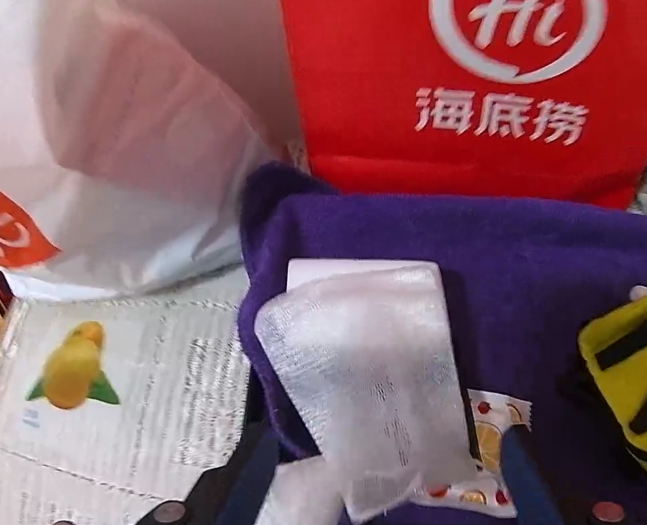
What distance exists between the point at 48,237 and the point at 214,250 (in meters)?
0.103

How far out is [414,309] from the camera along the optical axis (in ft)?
0.637

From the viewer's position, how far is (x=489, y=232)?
0.785 ft

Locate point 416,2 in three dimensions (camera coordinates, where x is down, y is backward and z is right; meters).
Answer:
(-0.125, -0.162, 0.037)

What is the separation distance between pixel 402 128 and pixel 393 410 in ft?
0.502

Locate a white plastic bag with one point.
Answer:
(64,97)

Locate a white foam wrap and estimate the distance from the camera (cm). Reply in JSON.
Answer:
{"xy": [369, 370], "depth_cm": 18.3}

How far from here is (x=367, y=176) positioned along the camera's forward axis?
25.5cm

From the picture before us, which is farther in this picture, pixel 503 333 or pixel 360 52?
pixel 503 333

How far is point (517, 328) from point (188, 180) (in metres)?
0.203

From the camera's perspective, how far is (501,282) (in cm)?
23.4

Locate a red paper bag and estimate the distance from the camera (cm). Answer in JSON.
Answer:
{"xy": [495, 31], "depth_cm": 16.4}

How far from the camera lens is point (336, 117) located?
0.737ft

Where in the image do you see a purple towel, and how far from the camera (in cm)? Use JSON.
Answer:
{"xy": [529, 277], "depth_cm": 23.4}

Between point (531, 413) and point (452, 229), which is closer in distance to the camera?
point (531, 413)

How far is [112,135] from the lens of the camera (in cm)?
16.2

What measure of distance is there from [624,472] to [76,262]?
0.325 meters

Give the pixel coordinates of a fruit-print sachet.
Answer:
(495, 443)

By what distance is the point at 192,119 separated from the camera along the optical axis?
7.97 inches

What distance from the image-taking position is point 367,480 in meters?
0.147

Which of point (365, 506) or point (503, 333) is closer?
point (365, 506)

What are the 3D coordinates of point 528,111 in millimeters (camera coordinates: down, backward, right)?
(-88, -195, 108)
